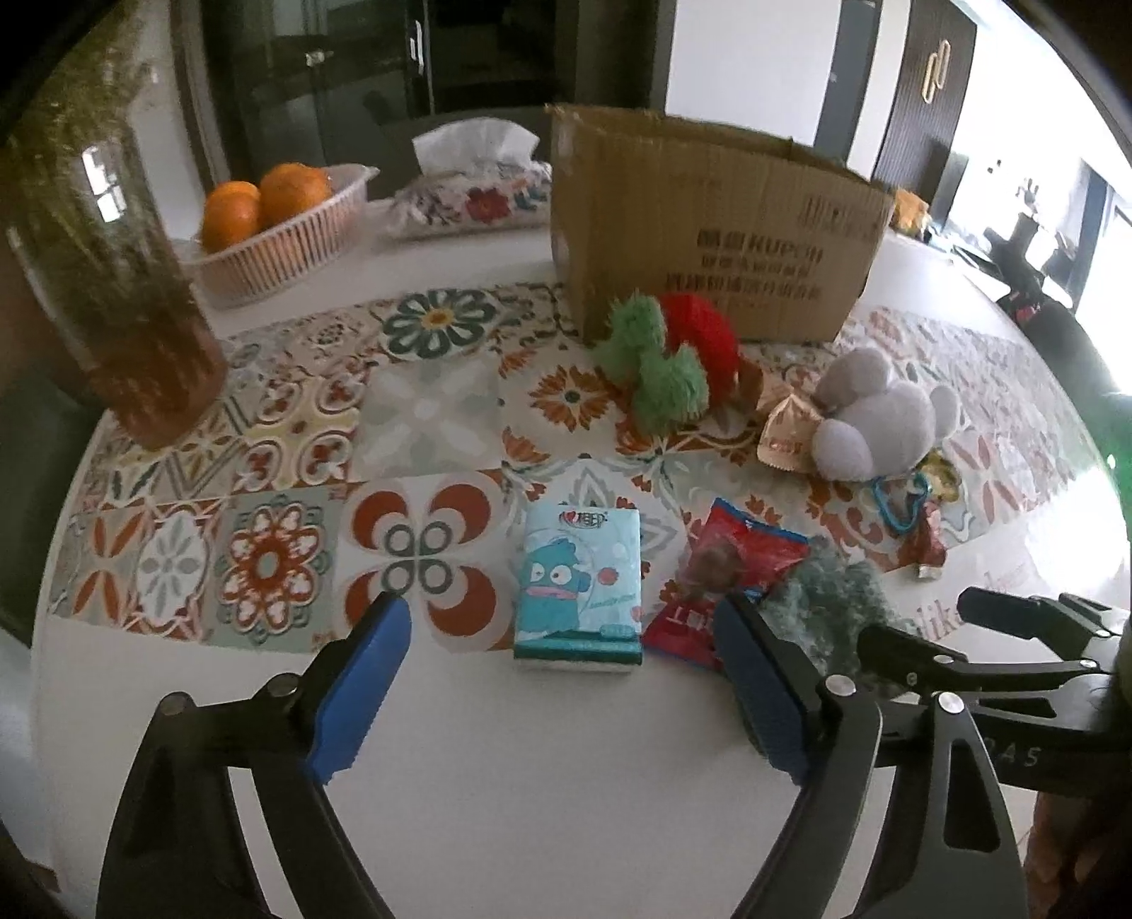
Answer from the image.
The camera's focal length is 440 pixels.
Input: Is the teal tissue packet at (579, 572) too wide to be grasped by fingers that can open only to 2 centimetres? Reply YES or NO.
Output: YES
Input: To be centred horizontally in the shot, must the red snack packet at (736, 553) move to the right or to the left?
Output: left
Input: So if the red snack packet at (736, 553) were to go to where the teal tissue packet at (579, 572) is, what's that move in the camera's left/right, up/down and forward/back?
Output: 7.4 centimetres to the left, then 0.5 centimetres down, then 0.9 centimetres back
